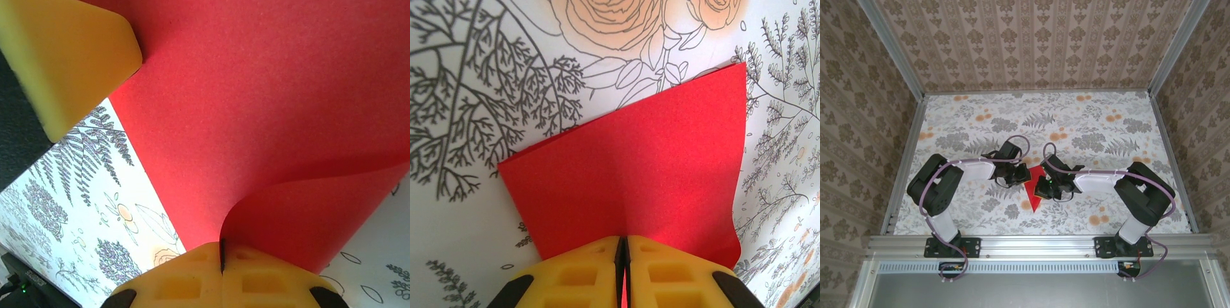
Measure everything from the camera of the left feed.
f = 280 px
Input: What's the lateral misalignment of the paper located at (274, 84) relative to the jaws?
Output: right: 12mm
